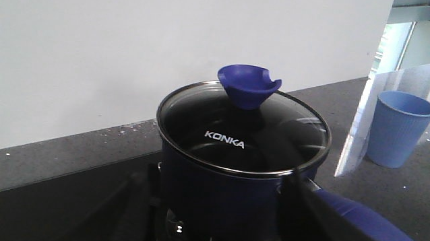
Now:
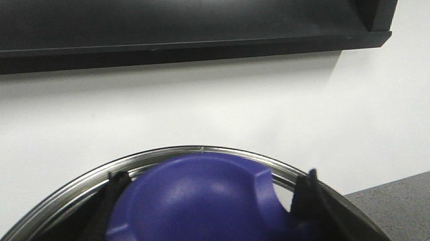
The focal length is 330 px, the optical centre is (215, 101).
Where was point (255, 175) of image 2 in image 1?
moved
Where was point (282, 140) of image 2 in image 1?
[217, 36]
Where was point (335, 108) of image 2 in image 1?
[266, 11]
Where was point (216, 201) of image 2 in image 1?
moved
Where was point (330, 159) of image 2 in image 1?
[260, 60]
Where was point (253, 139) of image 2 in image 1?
[190, 33]
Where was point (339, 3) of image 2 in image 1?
out of view
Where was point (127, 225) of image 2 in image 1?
moved
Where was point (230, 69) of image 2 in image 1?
out of view
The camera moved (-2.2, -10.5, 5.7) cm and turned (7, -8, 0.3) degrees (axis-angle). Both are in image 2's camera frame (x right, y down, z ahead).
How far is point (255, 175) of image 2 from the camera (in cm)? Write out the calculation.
Same point in image 1: it moved, so can't triangulate
Depth ≈ 9.9 cm
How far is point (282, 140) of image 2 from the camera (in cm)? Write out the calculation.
Same point in image 1: (217, 36)
Lens distortion: small
With the camera's turn undone = (217, 36) rotated by (-7, 8, -0.3) degrees = (263, 77)
Shift in y = 77 − 140 = -63 px
Pixels from centre = 77 − 101 = -24 px
Depth = (focal length × move down − pixels from centre × move ahead) ÷ shift = (330 × (-10.5) − (-24) × 5.7) ÷ (-63) = (-3465 − (-136.8)) ÷ (-63) = -3328.2 ÷ (-63) = 52.8 cm
